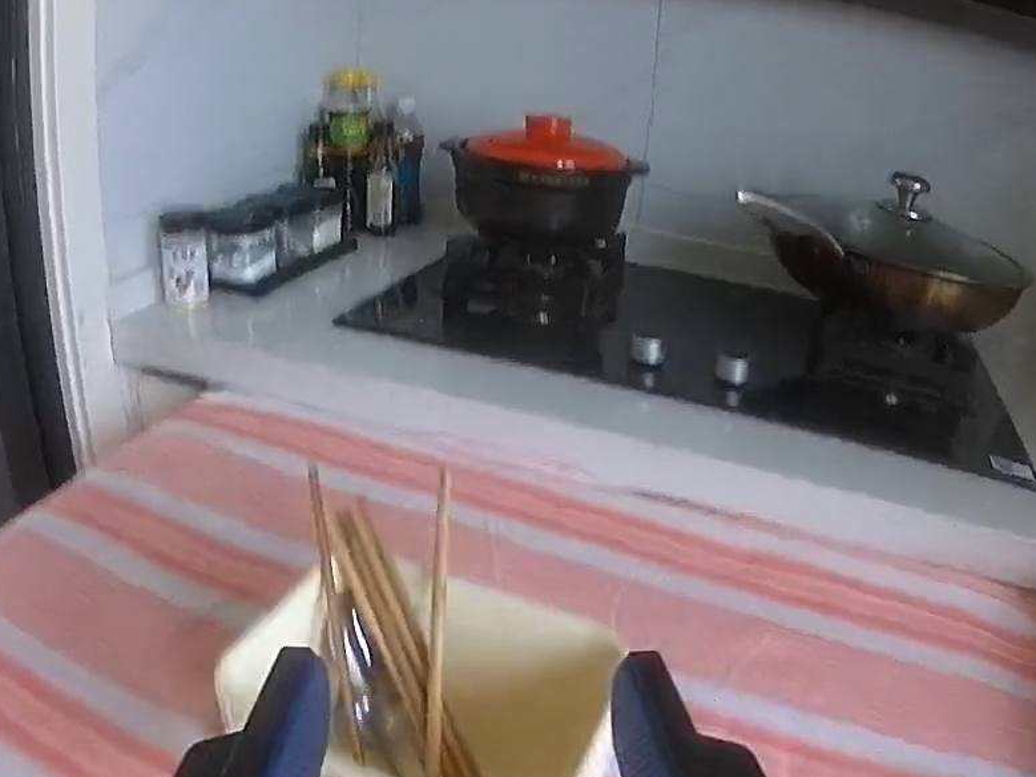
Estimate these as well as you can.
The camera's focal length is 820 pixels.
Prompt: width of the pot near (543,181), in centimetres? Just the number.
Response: 20.6

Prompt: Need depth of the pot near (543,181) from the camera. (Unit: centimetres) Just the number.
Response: 86.9

